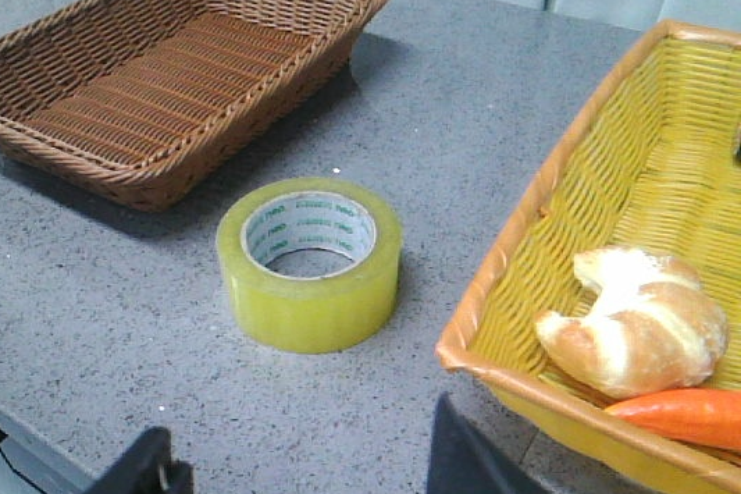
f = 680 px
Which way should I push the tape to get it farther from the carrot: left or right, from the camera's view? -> left
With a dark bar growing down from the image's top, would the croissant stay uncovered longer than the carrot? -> no
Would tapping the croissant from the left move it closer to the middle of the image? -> no
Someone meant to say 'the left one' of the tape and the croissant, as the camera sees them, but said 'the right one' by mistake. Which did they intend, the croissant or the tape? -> the tape
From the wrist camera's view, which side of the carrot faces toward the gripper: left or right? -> left
